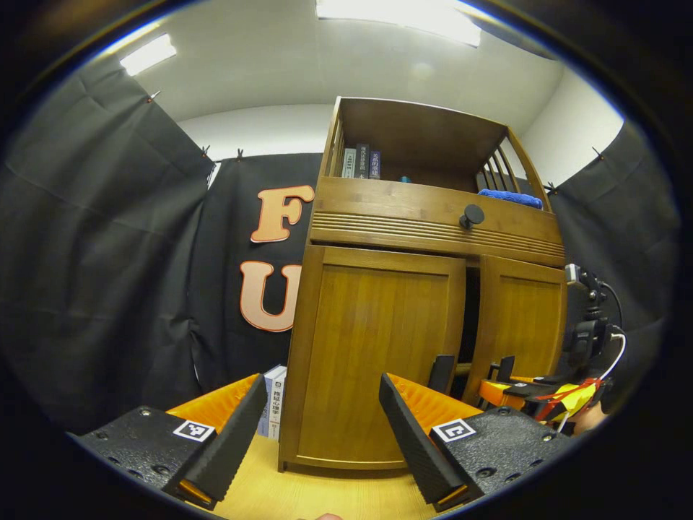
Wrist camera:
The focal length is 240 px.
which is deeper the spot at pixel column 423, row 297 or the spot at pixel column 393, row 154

the spot at pixel column 393, row 154

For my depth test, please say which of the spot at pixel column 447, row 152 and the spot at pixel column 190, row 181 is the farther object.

the spot at pixel column 190, row 181

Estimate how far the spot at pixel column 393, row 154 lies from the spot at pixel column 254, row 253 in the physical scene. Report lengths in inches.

30 inches

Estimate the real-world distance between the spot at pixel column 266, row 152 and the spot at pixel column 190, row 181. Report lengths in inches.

18 inches

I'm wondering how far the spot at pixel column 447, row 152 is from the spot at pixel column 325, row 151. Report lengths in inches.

22 inches

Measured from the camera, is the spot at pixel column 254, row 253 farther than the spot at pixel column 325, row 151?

yes

